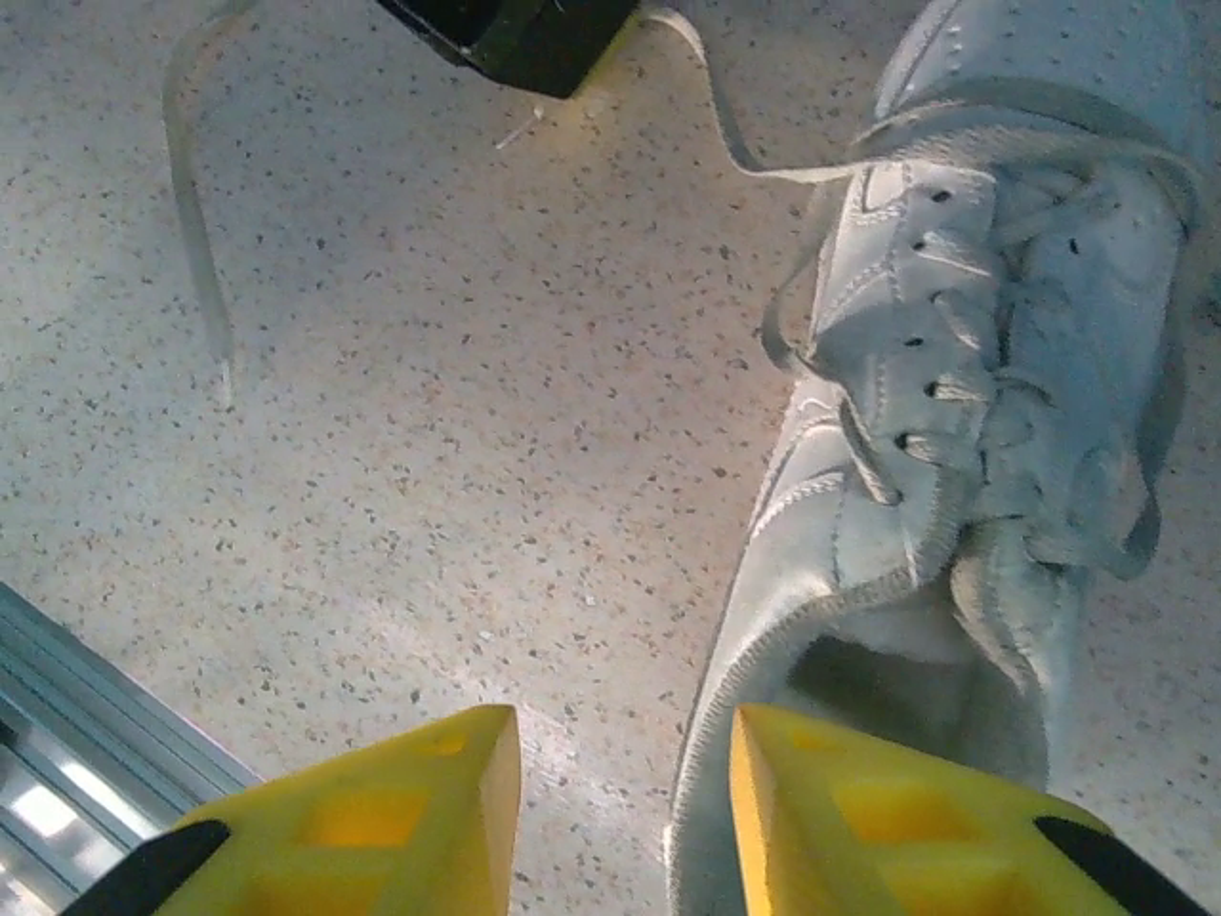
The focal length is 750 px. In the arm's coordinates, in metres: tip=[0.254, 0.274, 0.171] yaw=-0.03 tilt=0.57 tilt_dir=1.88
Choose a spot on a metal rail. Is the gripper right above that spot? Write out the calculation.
Metal rail: at (48, 766)
Where the gripper would land: (723, 606)
Gap right in the picture ≈ -0.281 m
Gap up in the picture ≈ -0.071 m
Picture right, in the arm's axes = (cos(yaw), sin(yaw)) = (cos(-0.03), sin(-0.03)) = (1.000, -0.030)
Picture up, in the arm's axes = (-sin(yaw), cos(yaw)) = (0.030, 1.000)
Move = gap right × picture right + gap up × picture up = -0.281 × (1.000, -0.030) + (-0.071) × (0.030, 1.000) = (-0.283, -0.063) m
New position = tip + move = (0.254, 0.274) + (-0.283, -0.063) = (-0.029, 0.211) m
Length of the move = √((-0.283)² + (-0.063)²) = 0.290 m
Lined up (within 0.02 m)? 0.290 ≥ 0.02, so no
